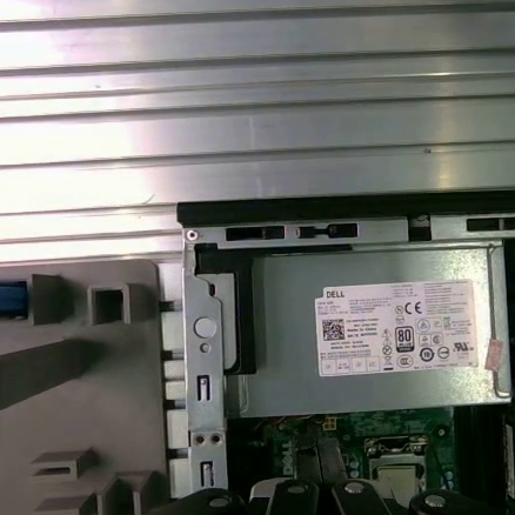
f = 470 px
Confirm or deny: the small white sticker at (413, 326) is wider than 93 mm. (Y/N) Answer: N
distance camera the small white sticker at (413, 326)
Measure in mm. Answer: ~223 mm
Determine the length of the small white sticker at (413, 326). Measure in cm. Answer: ~7.6 cm
